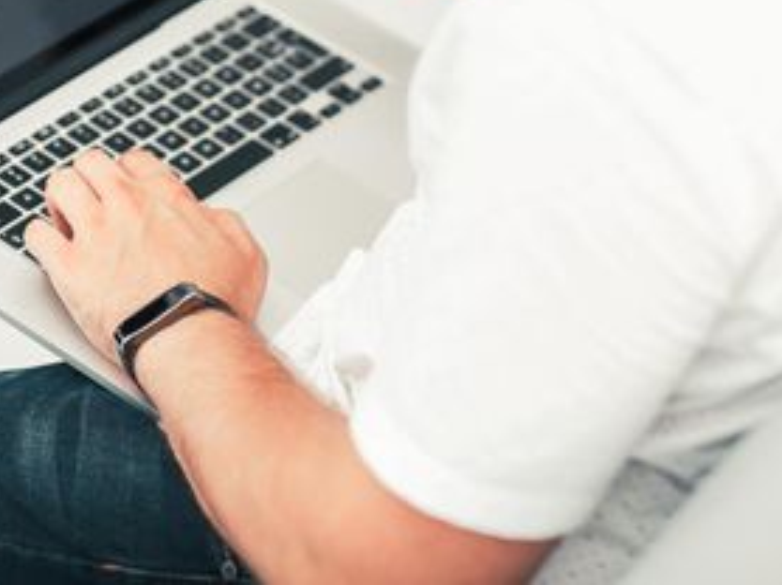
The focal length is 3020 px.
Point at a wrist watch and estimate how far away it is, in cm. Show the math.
Pixel: (161, 319)
Endpoints: (116, 347), (206, 291)
Apparent size = sqrt((206 - 116)^2 + (347 - 291)^2) = 106 px
Physical size: about 4.9 cm
Depth = focal length * physical size / apparent size = 3020 * 4.9 / 106 = 139.6 cm
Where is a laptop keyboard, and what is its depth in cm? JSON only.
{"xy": [178, 116], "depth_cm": 163.0}
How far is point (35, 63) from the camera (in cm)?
163.4
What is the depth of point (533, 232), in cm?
116.9
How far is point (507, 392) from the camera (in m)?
1.186
